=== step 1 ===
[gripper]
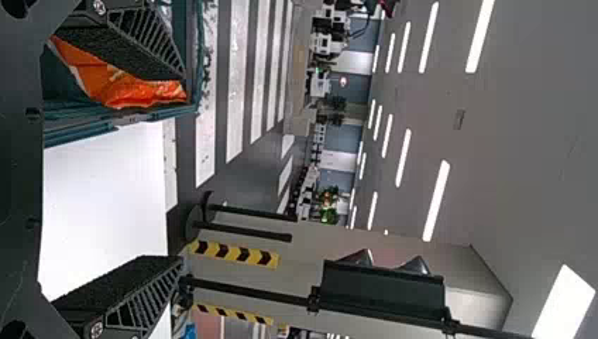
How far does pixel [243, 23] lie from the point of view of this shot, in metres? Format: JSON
{"result_m": 3.24}

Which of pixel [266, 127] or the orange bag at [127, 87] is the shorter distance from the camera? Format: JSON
{"result": "orange bag at [127, 87]"}

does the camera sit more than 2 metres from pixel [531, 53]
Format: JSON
{"result": true}

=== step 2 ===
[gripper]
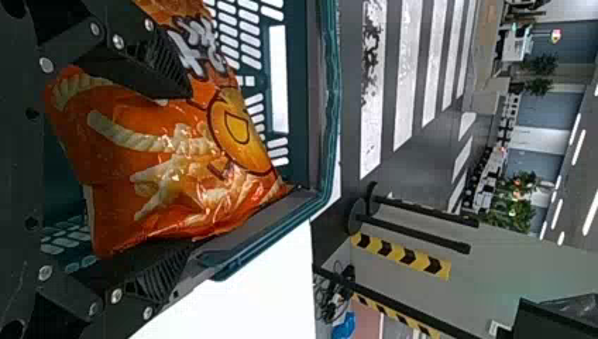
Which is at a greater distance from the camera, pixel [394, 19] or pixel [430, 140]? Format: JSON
{"result": "pixel [430, 140]"}

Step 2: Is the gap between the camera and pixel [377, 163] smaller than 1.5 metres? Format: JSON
{"result": false}

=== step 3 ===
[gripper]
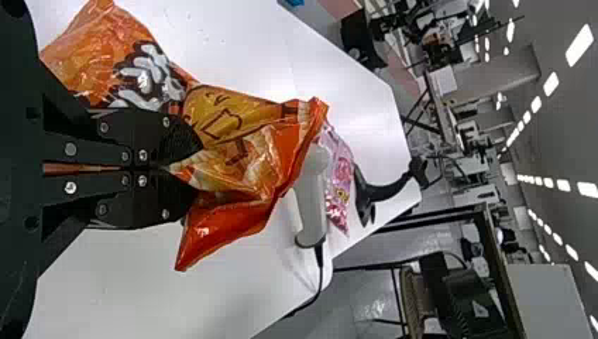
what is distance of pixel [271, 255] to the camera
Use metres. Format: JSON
{"result_m": 0.44}

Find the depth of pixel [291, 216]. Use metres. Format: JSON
{"result_m": 0.49}

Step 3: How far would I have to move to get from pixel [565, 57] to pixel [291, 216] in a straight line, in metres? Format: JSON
{"result_m": 6.72}

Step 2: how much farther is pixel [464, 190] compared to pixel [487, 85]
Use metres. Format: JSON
{"result_m": 1.83}

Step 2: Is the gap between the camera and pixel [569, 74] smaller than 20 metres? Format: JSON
{"result": true}

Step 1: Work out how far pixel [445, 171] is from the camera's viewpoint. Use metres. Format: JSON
{"result_m": 4.10}

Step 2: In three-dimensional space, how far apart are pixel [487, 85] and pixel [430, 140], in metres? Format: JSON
{"result_m": 3.63}

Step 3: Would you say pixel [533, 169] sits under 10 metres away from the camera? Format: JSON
{"result": true}

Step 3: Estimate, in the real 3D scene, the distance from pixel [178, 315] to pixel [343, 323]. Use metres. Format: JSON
{"result_m": 2.29}

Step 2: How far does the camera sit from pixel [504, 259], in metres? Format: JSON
{"result_m": 2.30}

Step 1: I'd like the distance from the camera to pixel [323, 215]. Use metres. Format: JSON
{"result_m": 11.26}

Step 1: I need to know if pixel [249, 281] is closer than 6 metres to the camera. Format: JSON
{"result": true}

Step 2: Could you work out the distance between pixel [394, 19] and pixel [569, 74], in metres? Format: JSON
{"result_m": 12.95}

